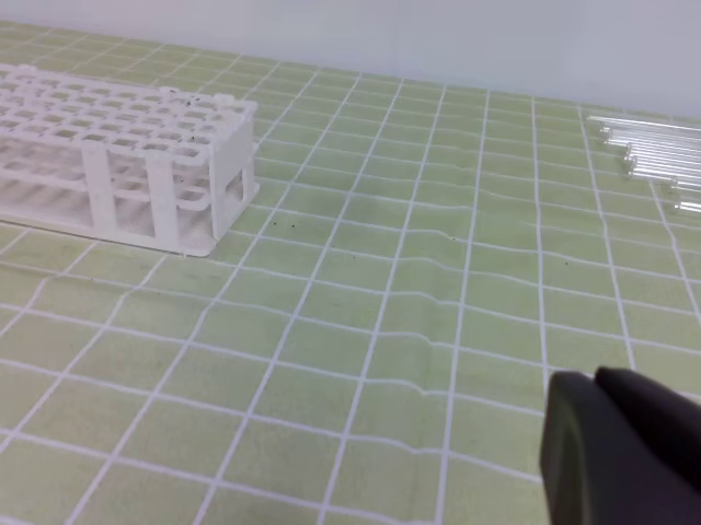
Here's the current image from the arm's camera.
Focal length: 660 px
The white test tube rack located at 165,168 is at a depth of 387 mm.
